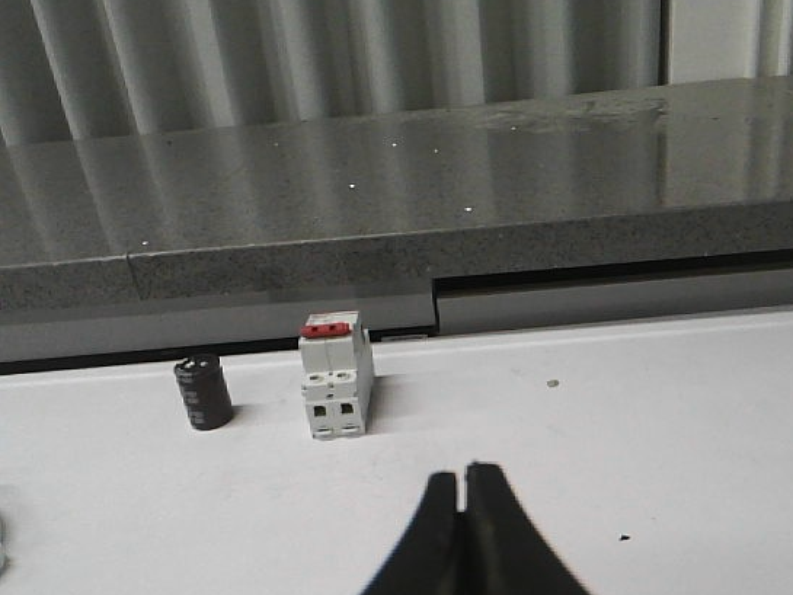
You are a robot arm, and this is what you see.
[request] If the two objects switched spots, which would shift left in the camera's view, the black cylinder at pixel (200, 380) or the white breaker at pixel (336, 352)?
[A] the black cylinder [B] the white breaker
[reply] [B]
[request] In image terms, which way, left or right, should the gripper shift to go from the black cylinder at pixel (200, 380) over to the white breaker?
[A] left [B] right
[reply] [B]
